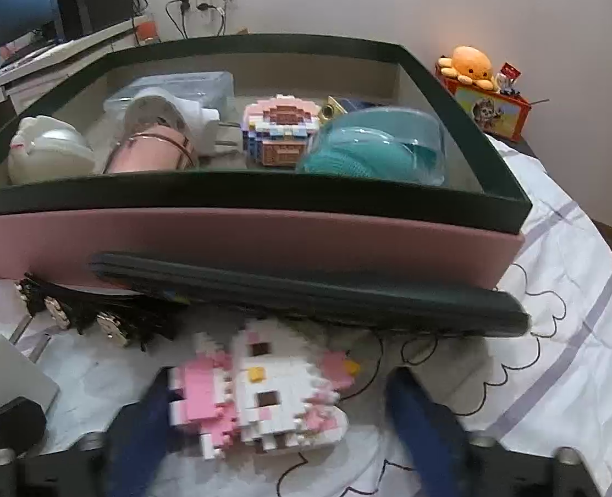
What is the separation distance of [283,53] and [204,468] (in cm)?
30.1

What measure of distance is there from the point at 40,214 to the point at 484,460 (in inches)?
6.40

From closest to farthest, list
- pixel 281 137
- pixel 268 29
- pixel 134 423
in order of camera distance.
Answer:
pixel 134 423 → pixel 281 137 → pixel 268 29

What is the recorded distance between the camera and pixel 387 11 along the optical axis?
0.966 metres

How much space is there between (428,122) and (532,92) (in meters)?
1.389

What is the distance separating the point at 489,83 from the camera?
35.01 inches

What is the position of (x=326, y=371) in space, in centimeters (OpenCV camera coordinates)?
(0.6, 3.6, 9.6)

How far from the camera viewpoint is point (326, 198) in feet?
0.320

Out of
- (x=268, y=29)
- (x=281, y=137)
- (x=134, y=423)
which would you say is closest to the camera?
(x=134, y=423)

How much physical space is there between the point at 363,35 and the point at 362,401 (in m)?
1.271

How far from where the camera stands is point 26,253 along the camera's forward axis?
0.379 feet

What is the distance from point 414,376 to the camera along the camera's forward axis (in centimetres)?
10.2

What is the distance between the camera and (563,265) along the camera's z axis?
155 millimetres

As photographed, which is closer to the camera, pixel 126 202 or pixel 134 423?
pixel 134 423

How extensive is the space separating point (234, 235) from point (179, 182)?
0.024m

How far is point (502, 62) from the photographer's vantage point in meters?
0.996

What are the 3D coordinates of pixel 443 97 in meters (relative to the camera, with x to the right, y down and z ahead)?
(0.080, -0.088, 0.171)

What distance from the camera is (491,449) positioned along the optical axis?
0.212ft

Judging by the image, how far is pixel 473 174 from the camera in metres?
0.133

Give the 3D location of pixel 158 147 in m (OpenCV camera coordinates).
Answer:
(-0.064, -0.046, 0.136)

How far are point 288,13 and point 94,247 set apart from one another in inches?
49.15

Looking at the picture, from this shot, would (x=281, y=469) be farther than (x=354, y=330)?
No

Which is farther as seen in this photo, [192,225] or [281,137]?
[281,137]
